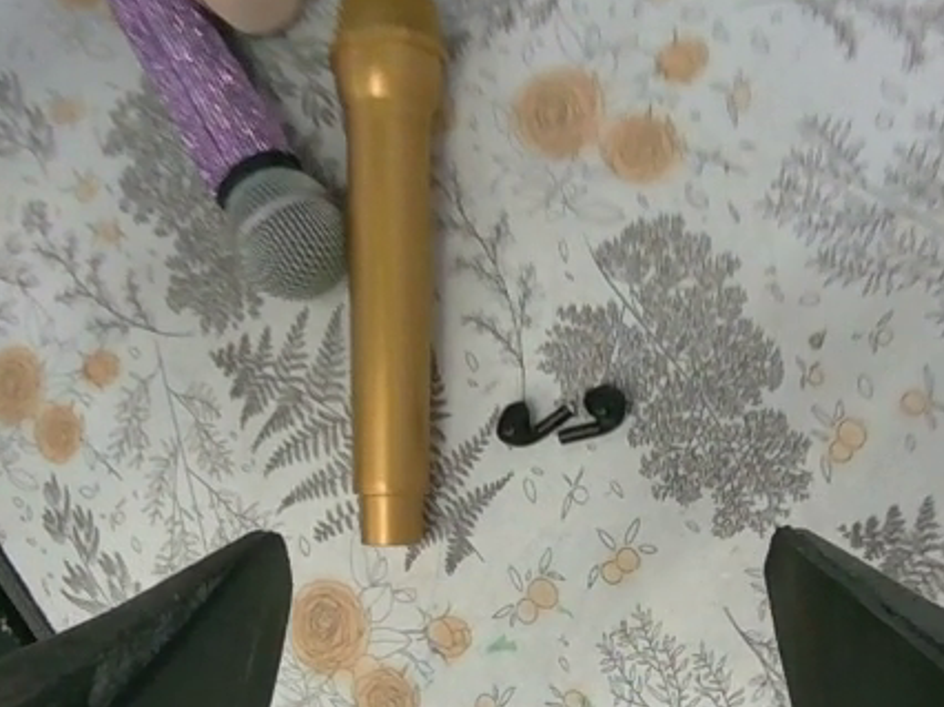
From the camera's viewpoint, would 'go left of the purple glitter microphone at 216,103' be a good hint for finding the gold microphone at 386,247? Return JSON.
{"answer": "no"}
Swiping the gold microphone at 386,247 away from the gripper: left or right, from the camera's view? Return JSON.
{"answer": "left"}
